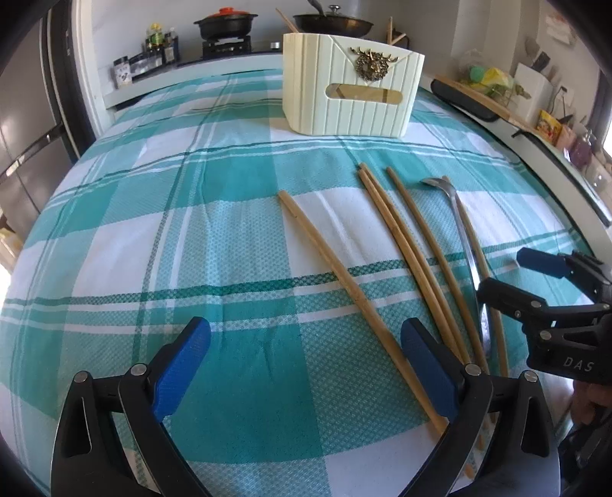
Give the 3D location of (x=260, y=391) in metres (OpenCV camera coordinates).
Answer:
(-0.021, 0.066, 0.098)

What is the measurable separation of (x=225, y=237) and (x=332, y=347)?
10.0 cm

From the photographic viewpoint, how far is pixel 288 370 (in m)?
0.11

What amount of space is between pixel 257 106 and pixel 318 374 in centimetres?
37.0

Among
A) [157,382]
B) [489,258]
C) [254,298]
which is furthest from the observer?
[489,258]

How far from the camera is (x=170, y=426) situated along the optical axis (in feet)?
0.26

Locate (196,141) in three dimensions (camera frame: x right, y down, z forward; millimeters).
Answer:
(-132, -137, 244)

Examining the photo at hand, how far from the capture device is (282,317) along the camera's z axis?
0.404 feet

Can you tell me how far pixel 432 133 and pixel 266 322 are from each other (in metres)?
0.36

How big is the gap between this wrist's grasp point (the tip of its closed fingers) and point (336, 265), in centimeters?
3.5

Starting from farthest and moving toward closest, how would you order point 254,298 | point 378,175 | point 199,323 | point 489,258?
1. point 378,175
2. point 489,258
3. point 254,298
4. point 199,323

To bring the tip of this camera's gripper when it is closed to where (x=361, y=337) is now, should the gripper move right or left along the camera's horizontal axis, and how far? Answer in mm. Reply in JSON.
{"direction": "right", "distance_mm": 30}

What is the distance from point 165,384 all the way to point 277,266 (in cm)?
9.4

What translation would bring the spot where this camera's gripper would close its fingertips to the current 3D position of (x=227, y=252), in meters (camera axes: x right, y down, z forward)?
(-0.050, -0.035, 0.018)

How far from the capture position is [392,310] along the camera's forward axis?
0.13 metres

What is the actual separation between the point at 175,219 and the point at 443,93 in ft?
2.36

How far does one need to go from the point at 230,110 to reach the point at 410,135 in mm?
275

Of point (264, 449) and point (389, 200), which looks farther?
point (389, 200)

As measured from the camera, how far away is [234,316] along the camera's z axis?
122 mm

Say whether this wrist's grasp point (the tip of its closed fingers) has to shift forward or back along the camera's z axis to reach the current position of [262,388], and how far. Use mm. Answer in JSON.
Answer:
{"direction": "back", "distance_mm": 32}

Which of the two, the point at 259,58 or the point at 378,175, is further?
the point at 259,58

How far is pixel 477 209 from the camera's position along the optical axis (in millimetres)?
196

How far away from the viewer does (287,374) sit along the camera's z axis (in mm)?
104

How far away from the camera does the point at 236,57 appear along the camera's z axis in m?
0.49

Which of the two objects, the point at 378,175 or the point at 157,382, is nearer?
the point at 157,382

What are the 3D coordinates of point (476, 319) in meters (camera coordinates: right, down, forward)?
(0.115, 0.044, 0.123)

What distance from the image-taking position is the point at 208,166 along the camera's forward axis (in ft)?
0.69
